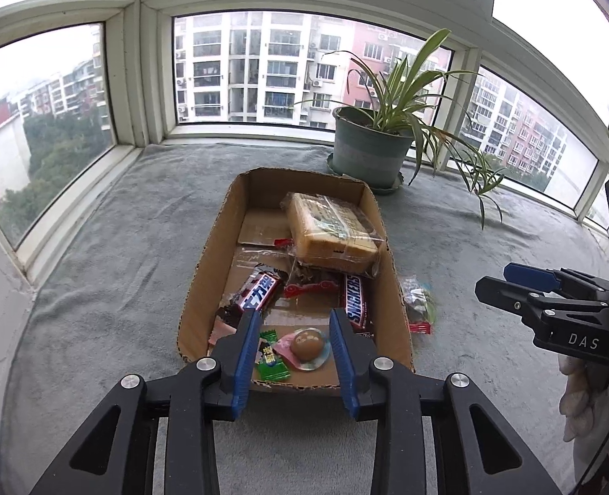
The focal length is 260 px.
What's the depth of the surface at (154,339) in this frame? about 20.3 centimeters
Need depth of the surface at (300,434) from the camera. about 16.7 centimeters
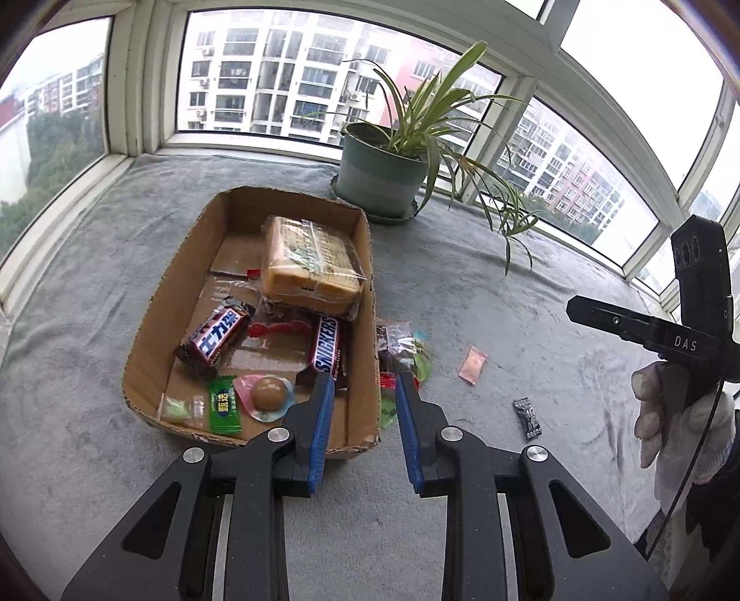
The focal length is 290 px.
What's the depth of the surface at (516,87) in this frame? about 36.3 centimeters
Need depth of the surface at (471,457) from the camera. about 6.7 centimeters
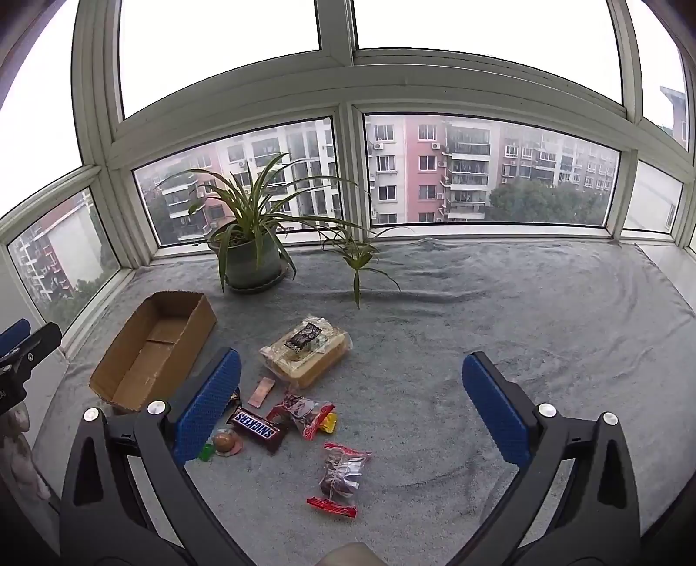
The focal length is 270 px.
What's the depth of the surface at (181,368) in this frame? about 34.1 centimeters
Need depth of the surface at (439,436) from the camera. about 26.5 centimeters
